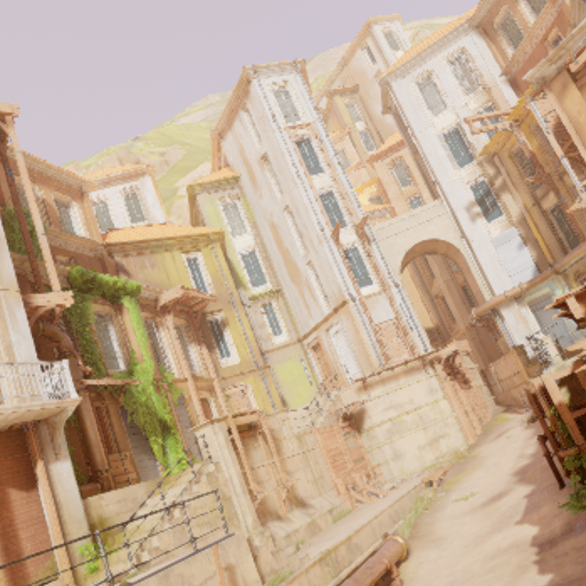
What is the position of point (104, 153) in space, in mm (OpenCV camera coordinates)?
(-20209, -15155, 62649)

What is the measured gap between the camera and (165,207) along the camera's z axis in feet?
171

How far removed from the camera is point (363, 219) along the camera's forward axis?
30.1 metres

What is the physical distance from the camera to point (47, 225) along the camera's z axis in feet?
85.0

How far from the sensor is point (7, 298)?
16.4 m

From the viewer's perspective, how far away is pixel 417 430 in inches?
977

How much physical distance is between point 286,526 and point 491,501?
21.9ft

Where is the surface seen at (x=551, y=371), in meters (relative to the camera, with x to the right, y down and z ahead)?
(6.59, 2.01, 12.89)

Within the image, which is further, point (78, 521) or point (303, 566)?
point (78, 521)

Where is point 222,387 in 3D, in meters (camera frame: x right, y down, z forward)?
(-3.48, 4.90, 28.08)

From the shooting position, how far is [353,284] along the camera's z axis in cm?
2985

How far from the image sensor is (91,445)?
1825 cm

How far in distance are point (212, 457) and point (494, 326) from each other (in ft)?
66.2

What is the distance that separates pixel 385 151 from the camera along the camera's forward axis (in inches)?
1942

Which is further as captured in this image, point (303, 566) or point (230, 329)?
point (230, 329)

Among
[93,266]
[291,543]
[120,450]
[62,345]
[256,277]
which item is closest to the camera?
[291,543]

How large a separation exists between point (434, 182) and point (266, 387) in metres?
15.8

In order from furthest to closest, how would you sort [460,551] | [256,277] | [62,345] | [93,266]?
[256,277] → [93,266] → [62,345] → [460,551]

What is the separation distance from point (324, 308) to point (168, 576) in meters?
23.2

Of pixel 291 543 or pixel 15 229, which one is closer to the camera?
pixel 291 543

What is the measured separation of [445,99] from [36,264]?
2477 cm

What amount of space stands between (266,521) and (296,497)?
215 centimetres

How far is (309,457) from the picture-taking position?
68.5 feet
